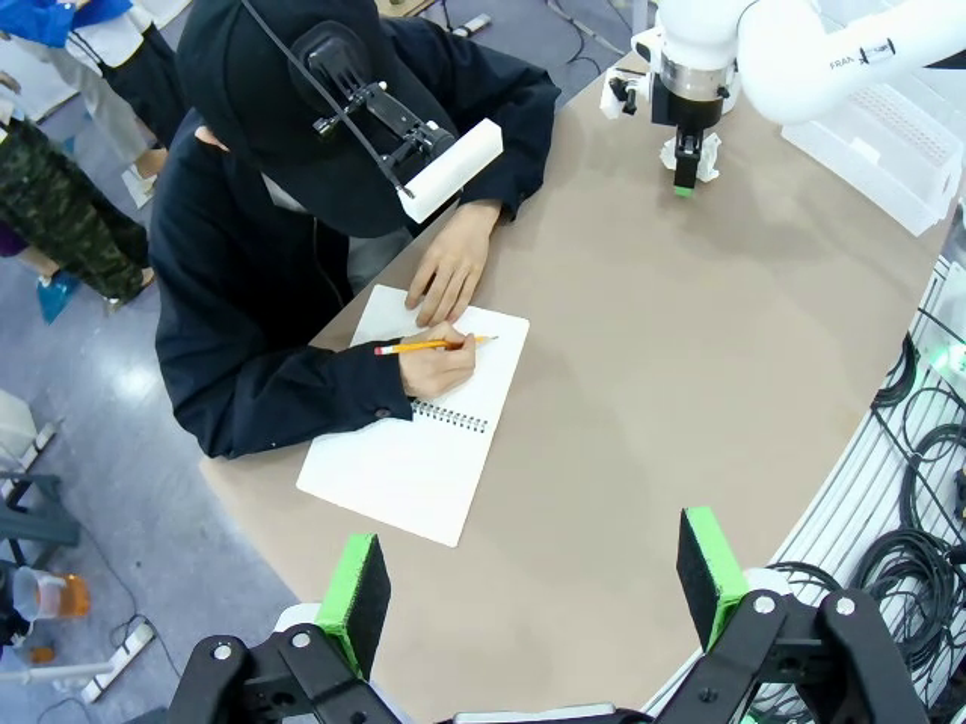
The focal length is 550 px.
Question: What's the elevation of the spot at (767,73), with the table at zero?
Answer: 26.9 cm

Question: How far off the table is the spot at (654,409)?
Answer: 0.0 cm

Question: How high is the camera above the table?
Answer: 60.7 cm

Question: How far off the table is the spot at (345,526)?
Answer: 0.0 cm

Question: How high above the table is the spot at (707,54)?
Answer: 23.7 cm

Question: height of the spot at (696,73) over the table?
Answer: 21.0 cm

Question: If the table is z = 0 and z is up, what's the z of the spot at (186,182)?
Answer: 20.8 cm

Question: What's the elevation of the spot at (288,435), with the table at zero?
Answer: 4.2 cm

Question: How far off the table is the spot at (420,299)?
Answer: 3.0 cm

